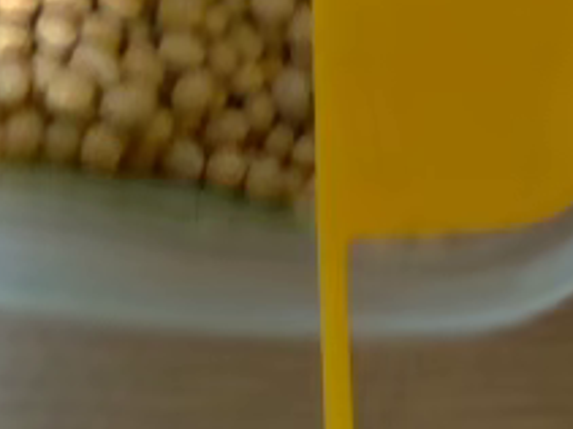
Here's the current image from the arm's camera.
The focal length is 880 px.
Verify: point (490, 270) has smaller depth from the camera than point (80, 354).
yes
